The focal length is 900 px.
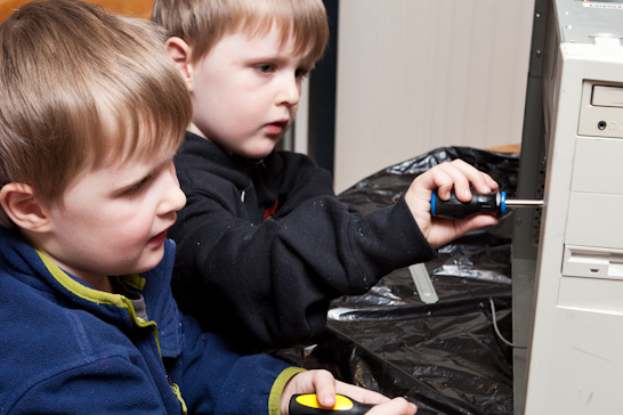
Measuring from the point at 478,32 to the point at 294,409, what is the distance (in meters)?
1.49

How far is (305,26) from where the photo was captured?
989 mm

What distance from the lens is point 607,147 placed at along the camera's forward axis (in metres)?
0.60

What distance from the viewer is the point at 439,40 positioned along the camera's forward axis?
6.94ft

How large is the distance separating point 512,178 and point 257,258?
604mm

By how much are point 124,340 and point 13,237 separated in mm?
119

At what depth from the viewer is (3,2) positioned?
4.11ft

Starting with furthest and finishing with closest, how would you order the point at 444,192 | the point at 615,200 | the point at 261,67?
the point at 261,67
the point at 444,192
the point at 615,200

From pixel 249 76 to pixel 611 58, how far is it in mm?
470

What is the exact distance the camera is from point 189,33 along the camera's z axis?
0.98 meters

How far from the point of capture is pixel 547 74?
0.94 m

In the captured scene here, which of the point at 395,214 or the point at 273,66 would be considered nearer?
the point at 395,214

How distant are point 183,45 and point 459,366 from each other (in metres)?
0.45

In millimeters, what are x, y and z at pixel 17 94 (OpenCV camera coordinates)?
(-219, -85, 671)

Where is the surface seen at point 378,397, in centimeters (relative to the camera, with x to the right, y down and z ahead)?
(6, 17, 82)

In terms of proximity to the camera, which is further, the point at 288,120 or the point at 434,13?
the point at 434,13

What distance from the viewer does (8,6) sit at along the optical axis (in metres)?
1.26

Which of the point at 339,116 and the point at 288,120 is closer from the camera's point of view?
the point at 288,120

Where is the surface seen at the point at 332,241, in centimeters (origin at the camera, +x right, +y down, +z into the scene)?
(2, 3, 83)

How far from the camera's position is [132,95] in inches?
26.9

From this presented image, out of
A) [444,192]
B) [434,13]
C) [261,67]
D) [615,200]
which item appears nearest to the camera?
[615,200]

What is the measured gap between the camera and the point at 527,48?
6.97 feet

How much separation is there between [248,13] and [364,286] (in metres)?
0.33
